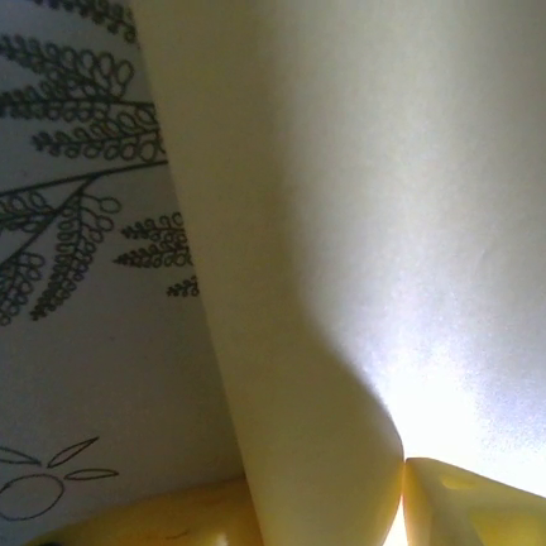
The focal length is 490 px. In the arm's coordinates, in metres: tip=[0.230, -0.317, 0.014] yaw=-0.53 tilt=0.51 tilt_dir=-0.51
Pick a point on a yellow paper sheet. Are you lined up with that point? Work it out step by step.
Yellow paper sheet: at (393, 164)
Where the gripper would land: (329, 484)
Gap right in the picture ≈ 0.010 m
Gap up in the picture ≈ 0.059 m
Picture right, in the arm's axes = (cos(yaw), sin(yaw)) = (cos(-0.53), sin(-0.53)) = (0.863, -0.506)
Picture up, in the arm's axes = (-sin(yaw), cos(yaw)) = (0.506, 0.863)
Move = gap right × picture right + gap up × picture up = 0.010 × (0.863, -0.506) + 0.059 × (0.506, 0.863) = (0.038, 0.046) m
Goal = tip + move = (0.230, -0.317) + (0.038, 0.046) = (0.268, -0.271) m
Distance to move = √(0.038² + 0.046²) = 0.060 m
Lined up (within 0.02 m)? 0.060 ≥ 0.02, so no
